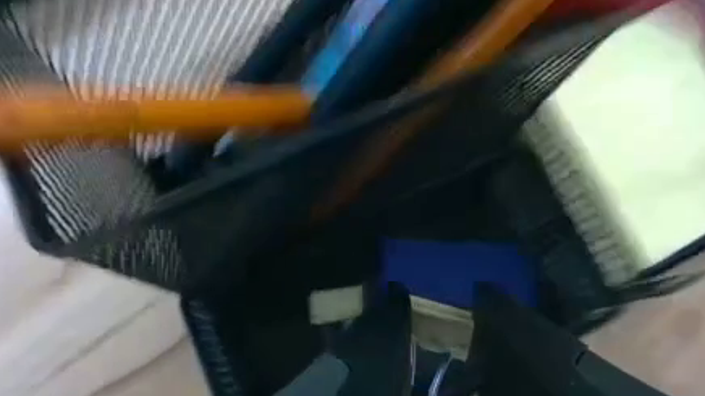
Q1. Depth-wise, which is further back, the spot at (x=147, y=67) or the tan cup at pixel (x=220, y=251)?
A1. no tan cup visible

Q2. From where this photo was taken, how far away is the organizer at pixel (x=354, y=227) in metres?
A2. 0.165 m

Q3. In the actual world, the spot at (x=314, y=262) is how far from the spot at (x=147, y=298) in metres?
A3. 0.055 m

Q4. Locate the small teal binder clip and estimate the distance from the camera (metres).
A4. not in view

